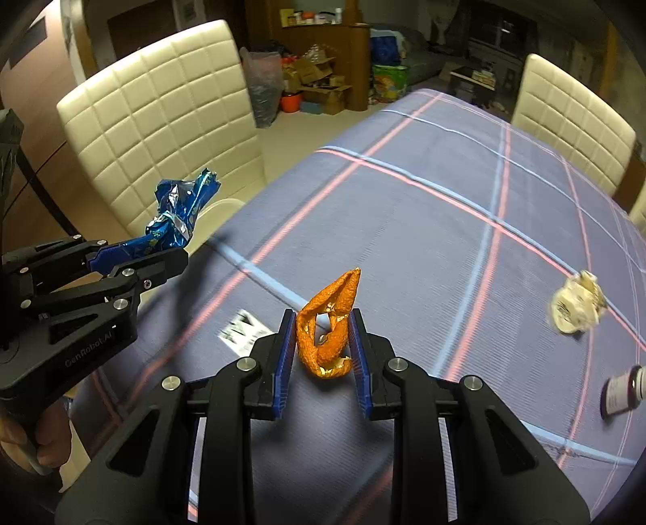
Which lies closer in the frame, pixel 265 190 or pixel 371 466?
pixel 371 466

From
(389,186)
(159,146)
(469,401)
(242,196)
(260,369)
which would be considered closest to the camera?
(469,401)

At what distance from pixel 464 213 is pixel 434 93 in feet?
1.316

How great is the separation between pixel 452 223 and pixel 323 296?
0.150 m

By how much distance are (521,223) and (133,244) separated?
343 millimetres

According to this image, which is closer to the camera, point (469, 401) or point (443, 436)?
point (469, 401)

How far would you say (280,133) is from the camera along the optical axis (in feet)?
6.003

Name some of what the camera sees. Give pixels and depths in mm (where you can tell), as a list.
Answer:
- curled orange peel (329, 323)
- small dark bottle (621, 389)
- purple checked tablecloth (403, 210): 211 mm
- crumpled cream paper wad (575, 304)
- printed paper slip (242, 332): 155 mm

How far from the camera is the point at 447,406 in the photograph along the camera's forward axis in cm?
6.0

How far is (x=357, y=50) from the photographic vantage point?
1.545m

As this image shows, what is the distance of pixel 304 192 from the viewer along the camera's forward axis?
9.01 inches

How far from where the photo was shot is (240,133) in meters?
0.513

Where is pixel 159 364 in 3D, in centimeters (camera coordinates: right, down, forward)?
(-11.7, 7.6, 13.9)

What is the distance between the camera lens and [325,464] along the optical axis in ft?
0.346

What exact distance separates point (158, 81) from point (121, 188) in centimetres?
22.1

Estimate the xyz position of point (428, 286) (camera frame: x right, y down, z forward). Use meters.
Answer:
(0.076, 0.021, 0.168)

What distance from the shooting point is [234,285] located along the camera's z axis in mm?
175

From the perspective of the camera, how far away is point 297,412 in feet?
0.411
